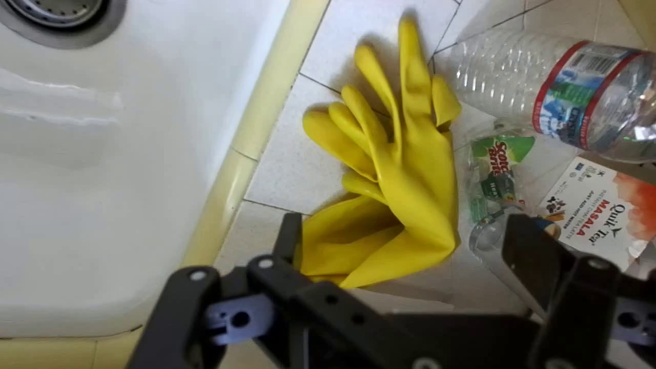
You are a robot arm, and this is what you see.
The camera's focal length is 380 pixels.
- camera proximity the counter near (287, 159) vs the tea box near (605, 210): the counter
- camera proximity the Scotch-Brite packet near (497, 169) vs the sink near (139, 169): the sink
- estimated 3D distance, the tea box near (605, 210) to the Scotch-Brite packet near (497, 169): 0.172 meters
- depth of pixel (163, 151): 0.290 meters
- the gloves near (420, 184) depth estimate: 0.289 meters
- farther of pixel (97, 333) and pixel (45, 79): pixel (97, 333)
